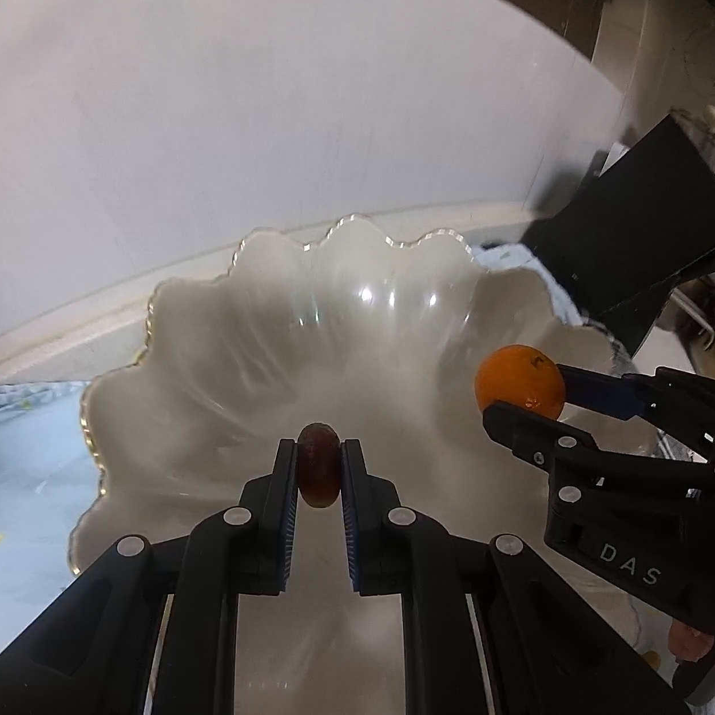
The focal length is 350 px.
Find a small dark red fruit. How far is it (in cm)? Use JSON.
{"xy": [318, 472], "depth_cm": 11.3}
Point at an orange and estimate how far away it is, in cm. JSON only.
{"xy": [520, 381], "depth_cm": 13.6}
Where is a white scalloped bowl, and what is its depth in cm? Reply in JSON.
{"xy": [220, 338], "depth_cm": 17.9}
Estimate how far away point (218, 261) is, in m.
0.203
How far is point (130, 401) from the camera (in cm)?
13.6
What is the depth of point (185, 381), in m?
0.165
